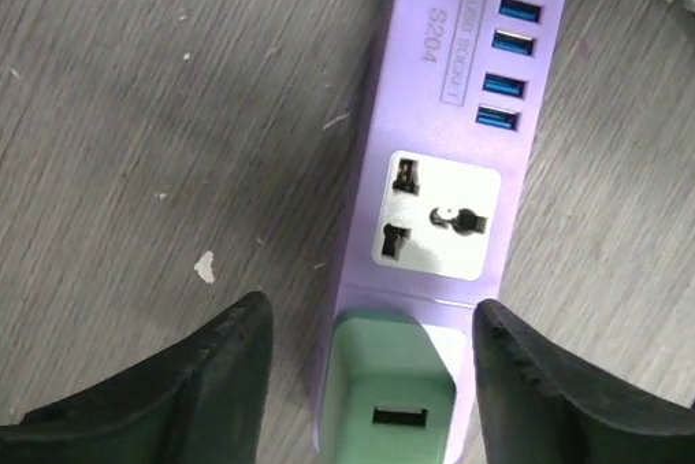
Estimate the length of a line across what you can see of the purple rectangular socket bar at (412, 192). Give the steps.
Actual size ≈ 5.0 cm
Opposite edges: (352, 179), (515, 216)
Size in the image = √((515 − 352)² + (216 − 179)²) = 167 px
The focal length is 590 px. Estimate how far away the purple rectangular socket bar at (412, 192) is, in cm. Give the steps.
Distance = focal length × actual size ÷ size in the image = 590 × 5.0 ÷ 167 = 17.7 cm
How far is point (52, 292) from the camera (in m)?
0.190
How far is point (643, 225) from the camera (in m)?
0.218
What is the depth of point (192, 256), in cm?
19.5
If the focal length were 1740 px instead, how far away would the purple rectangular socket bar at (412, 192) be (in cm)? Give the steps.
Distance = focal length × actual size ÷ size in the image = 1740 × 5.0 ÷ 167 = 52.1 cm
